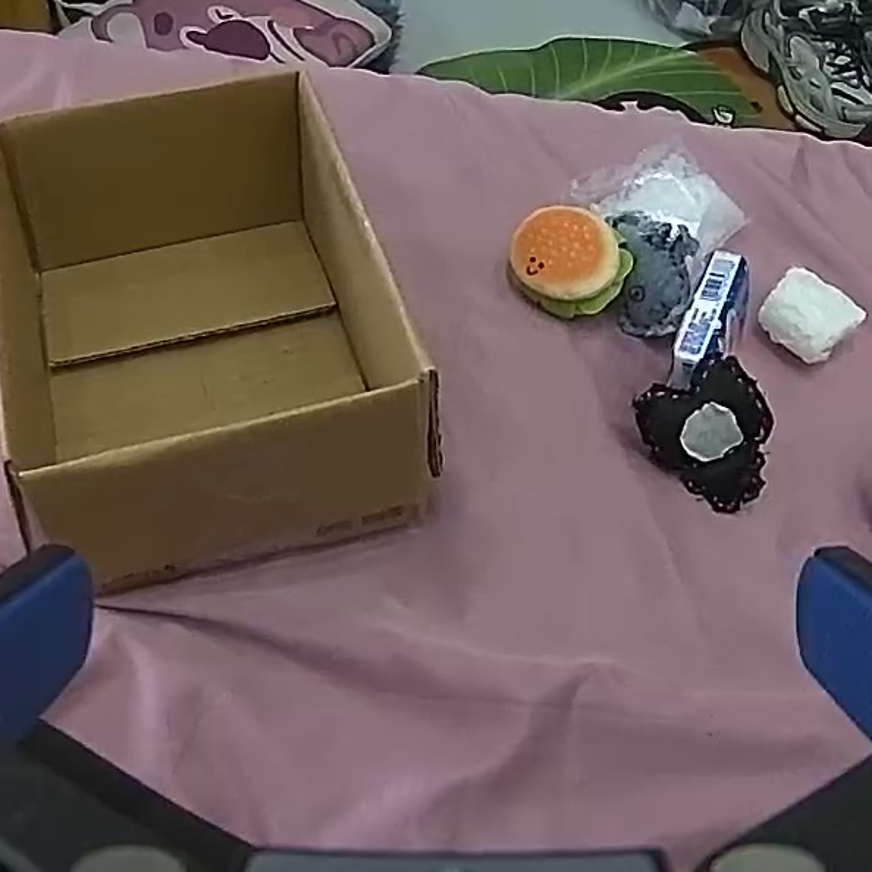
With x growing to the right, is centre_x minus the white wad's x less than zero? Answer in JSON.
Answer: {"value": "yes"}
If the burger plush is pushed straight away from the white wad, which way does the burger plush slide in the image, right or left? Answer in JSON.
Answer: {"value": "left"}
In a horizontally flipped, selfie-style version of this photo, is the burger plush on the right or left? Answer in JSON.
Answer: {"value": "left"}
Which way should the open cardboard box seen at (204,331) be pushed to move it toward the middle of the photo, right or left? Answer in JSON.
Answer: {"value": "right"}
